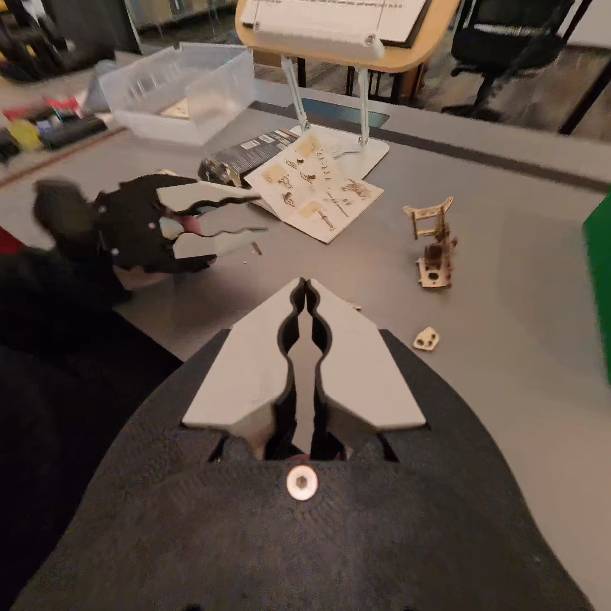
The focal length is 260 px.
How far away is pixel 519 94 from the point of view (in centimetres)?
225.0

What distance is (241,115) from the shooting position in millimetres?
644

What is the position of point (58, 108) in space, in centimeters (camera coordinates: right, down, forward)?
(-61.3, -49.0, 63.6)

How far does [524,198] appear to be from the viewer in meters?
0.416

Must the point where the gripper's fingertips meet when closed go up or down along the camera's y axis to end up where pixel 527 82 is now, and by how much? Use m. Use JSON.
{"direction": "up", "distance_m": 2.071}

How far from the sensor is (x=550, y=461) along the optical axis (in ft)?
0.718

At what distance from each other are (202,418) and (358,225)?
38.2 centimetres

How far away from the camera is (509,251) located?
0.354 m

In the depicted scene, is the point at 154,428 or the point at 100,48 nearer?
the point at 154,428

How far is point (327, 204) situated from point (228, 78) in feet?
1.370

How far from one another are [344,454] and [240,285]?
22.8 cm

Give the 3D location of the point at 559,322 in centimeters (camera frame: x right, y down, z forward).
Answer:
(28.9, 2.0, 29.1)

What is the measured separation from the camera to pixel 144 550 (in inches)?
1.62

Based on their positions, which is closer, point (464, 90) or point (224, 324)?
point (224, 324)

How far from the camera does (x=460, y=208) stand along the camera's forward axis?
16.10 inches

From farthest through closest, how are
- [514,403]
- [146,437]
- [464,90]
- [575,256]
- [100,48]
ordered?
[464,90] → [100,48] → [575,256] → [514,403] → [146,437]

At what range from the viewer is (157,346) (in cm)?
29.7

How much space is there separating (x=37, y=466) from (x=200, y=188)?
26.3 centimetres

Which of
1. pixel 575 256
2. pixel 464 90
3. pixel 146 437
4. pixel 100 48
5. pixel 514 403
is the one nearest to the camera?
pixel 146 437

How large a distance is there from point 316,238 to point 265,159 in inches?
7.96

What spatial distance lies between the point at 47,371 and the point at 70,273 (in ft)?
0.334

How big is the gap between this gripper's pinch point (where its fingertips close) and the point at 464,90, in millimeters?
3287

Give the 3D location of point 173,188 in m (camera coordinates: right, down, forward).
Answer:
(-0.135, -0.119, 0.262)

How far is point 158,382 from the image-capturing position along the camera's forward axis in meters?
0.271

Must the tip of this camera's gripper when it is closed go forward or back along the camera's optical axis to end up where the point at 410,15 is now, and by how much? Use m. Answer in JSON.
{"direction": "forward", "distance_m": 0.161}

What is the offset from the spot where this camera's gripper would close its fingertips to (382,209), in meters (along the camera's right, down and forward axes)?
(0.125, -0.140, 0.263)

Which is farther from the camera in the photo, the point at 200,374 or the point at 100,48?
the point at 100,48
